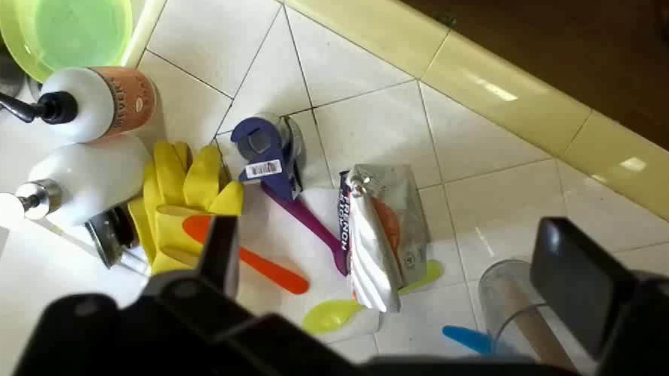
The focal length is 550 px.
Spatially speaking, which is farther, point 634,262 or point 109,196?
point 634,262

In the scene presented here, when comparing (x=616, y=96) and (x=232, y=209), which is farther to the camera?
(x=616, y=96)

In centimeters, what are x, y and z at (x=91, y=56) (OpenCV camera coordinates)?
(-25.8, -14.1, 56.3)

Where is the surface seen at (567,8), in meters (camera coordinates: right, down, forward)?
(0.571, -0.445, 1.420)

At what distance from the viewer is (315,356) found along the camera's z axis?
89 mm

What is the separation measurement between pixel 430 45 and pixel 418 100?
54 mm

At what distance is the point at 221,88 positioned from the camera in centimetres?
55.8

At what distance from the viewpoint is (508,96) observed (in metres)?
0.542

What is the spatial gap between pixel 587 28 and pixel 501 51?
0.676 ft

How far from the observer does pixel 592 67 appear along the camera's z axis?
1.449m

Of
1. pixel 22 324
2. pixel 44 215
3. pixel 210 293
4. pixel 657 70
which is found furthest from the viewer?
pixel 657 70

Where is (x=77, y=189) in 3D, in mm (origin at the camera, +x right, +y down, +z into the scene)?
(-232, 1, 477)

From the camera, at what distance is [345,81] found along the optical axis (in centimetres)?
54.9

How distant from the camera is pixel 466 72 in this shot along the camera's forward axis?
0.540 m

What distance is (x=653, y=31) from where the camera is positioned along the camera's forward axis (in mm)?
1419

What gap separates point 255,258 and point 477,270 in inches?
9.13

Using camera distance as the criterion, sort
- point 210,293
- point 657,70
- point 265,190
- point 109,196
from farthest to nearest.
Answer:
point 657,70 → point 265,190 → point 109,196 → point 210,293

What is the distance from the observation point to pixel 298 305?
605 mm

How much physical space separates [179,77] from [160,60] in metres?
0.027

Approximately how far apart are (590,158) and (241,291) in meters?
0.378

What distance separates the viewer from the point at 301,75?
0.551m

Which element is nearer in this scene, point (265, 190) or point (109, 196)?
point (109, 196)

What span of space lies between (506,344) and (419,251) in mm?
107
